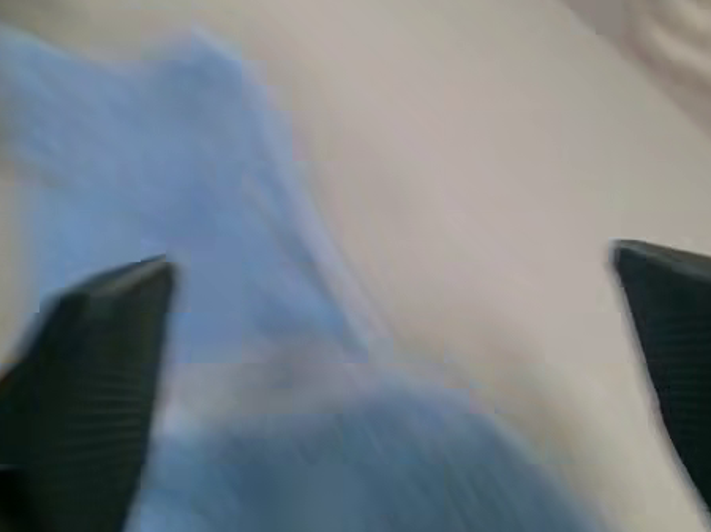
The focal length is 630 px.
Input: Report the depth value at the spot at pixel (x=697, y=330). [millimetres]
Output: Approximately 81 millimetres.
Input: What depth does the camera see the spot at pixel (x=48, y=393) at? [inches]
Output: Approximately 2.5 inches.
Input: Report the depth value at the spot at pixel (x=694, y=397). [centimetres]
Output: Approximately 8.2 centimetres.
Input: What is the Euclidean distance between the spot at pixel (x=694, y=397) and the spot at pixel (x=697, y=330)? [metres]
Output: Approximately 0.009 metres.
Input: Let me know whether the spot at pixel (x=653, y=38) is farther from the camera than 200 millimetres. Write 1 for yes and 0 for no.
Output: 1
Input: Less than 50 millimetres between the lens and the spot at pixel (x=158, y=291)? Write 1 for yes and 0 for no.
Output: 0
